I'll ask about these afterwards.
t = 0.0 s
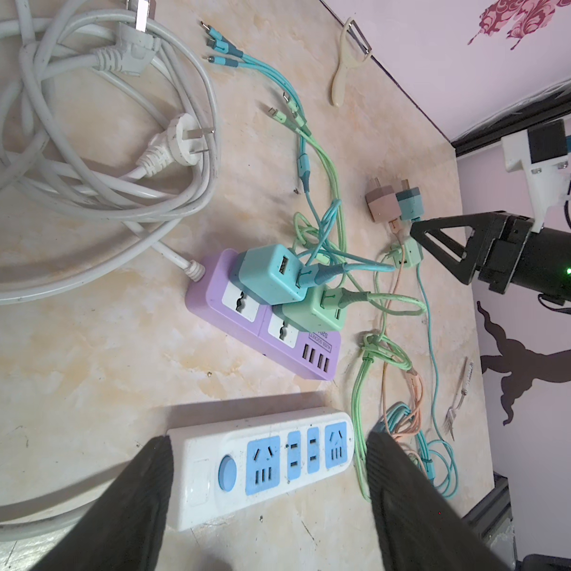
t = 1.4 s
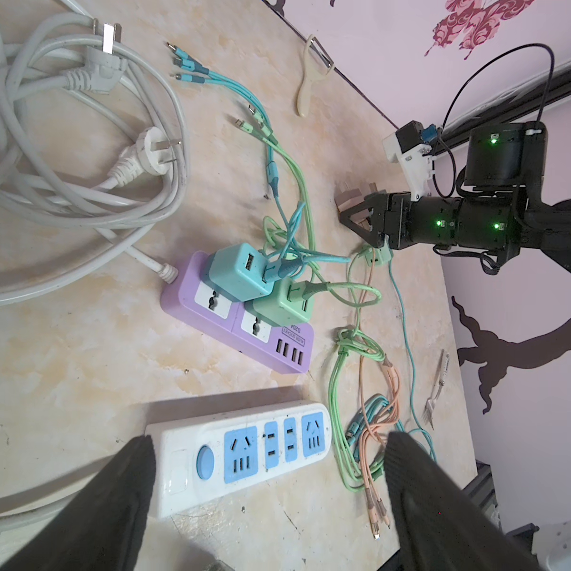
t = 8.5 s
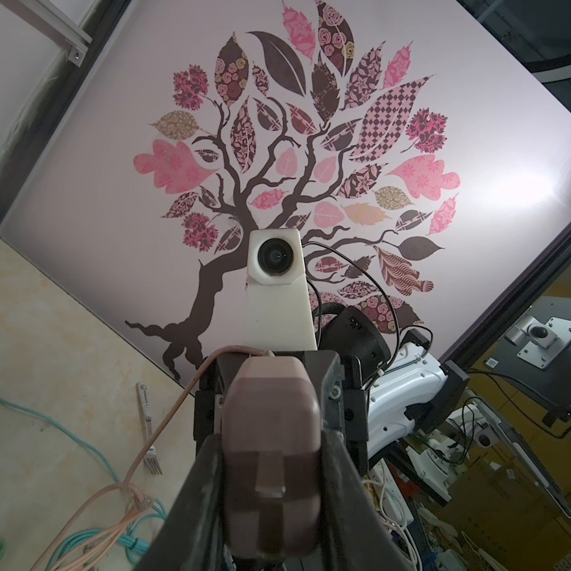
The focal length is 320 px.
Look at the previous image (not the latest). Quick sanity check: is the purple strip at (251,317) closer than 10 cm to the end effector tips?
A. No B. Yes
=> A.
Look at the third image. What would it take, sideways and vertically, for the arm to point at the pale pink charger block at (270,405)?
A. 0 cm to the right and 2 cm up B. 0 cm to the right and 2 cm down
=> A.
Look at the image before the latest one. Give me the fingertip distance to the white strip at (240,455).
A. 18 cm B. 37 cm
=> A.
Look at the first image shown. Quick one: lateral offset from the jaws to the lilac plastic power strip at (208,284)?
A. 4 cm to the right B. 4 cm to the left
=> B.
